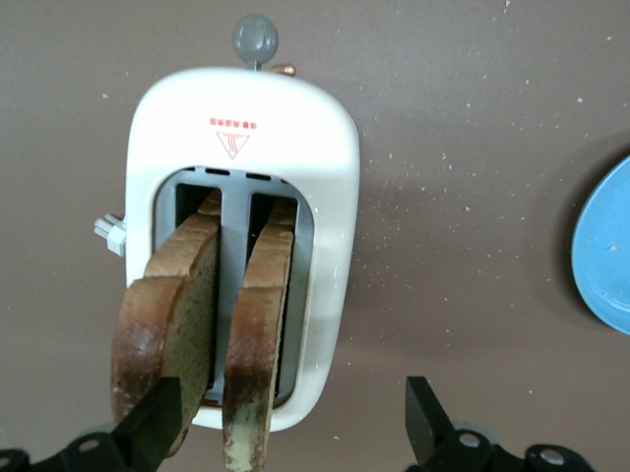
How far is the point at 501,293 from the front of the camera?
0.378 metres

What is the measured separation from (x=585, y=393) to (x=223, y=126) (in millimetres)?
453

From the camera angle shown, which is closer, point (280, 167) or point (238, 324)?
point (238, 324)

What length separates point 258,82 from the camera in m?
0.189

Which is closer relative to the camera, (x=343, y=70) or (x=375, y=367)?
(x=343, y=70)

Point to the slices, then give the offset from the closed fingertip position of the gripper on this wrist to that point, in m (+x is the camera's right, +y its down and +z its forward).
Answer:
[191,320], offset (-0.051, -0.023, 0.021)

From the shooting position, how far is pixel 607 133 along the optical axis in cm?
33.1

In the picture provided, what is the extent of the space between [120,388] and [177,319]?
0.033 meters

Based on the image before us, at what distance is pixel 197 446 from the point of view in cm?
45.6

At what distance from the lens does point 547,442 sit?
1.422 feet

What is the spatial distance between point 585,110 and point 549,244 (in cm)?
12.2

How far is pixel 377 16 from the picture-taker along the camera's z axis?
31.7 centimetres

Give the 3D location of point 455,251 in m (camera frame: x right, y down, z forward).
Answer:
(0.133, 0.011, 0.369)

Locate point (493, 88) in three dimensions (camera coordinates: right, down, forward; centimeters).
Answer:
(15.2, -13.1, 32.7)

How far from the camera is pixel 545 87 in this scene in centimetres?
32.4

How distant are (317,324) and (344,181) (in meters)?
0.083

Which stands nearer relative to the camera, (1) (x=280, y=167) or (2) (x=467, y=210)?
(1) (x=280, y=167)

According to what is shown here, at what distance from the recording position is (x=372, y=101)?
0.336 m
